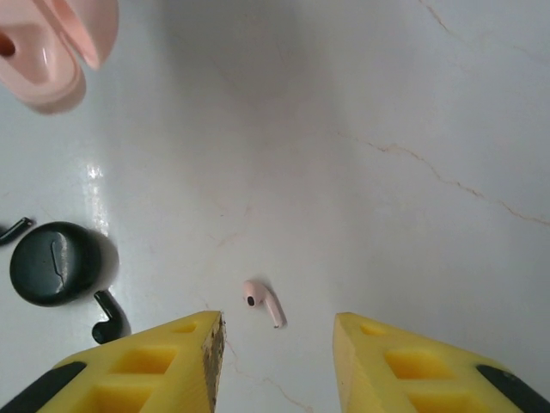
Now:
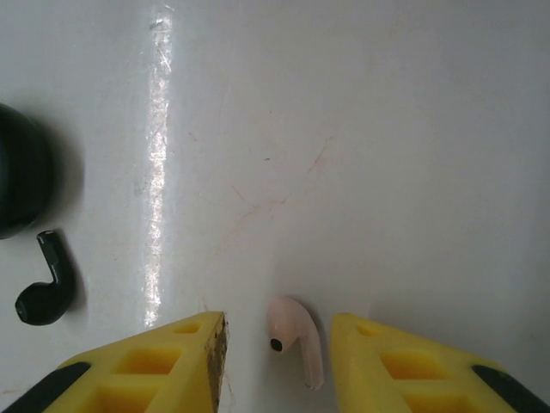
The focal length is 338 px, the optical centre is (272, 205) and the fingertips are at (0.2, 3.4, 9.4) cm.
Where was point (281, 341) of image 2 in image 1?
[253, 297]
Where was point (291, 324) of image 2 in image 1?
[257, 291]
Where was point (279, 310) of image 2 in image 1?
[248, 283]
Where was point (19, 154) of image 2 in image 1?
[85, 245]
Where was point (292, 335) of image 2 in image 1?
[258, 297]
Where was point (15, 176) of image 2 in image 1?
[84, 257]
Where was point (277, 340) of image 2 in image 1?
[251, 297]
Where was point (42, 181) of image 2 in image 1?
[96, 259]
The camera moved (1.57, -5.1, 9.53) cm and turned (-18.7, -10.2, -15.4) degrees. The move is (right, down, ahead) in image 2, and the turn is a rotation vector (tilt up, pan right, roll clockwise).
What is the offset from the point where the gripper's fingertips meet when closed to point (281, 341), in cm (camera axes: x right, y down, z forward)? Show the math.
In image 1: (253, 297)
Lens distortion: small
With the camera's turn undone = (253, 297) rotated by (18.7, 10.2, 15.4) degrees = (304, 186)
Parallax in y = 186 - 341 = -155 px
Pixels from centre = 186 - 205 = -19 px
Depth = (focal length · move down - pixels from centre · move ahead) / parallax = (338 · (-5.1) - (-19) · 9.53) / (-155) = (-1723.8 - (-181.07)) / (-155) = -1542.73 / (-155) = 10.0 cm
Right of the camera = (x - centre x) · depth / focal length = (281 - 272) · 10.0 / 338 = 0.3 cm
Down from the camera = (y - centre y) · depth / focal length = (341 - 205) · 10.0 / 338 = 4.0 cm
From the fingertips = (right, down, depth) - fingertips = (0.3, 4.0, 10.0) - (0.2, 3.4, 9.4) = (0.1, 0.6, 0.6) cm
Is that point where the fingertips would close? yes
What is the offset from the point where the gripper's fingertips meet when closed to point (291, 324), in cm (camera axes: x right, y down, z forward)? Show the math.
In image 1: (257, 291)
Lens distortion: small
With the camera's turn undone = (257, 291) rotated by (18.7, 10.2, 15.4) degrees = (310, 181)
Parallax in y = 181 - 324 = -143 px
Pixels from centre = 181 - 205 = -24 px
Depth = (focal length · move down - pixels from centre · move ahead) / parallax = (338 · (-5.1) - (-24) · 9.53) / (-143) = (-1723.8 - (-228.72)) / (-143) = -1495.08 / (-143) = 10.5 cm
Right of the camera = (x - centre x) · depth / focal length = (291 - 272) · 10.5 / 338 = 0.6 cm
Down from the camera = (y - centre y) · depth / focal length = (324 - 205) · 10.5 / 338 = 3.7 cm
From the fingertips = (right, down, depth) - fingertips = (0.6, 3.7, 10.5) - (0.2, 3.4, 9.4) = (0.4, 0.3, 1.1) cm
Is that point where the fingertips would close? maybe
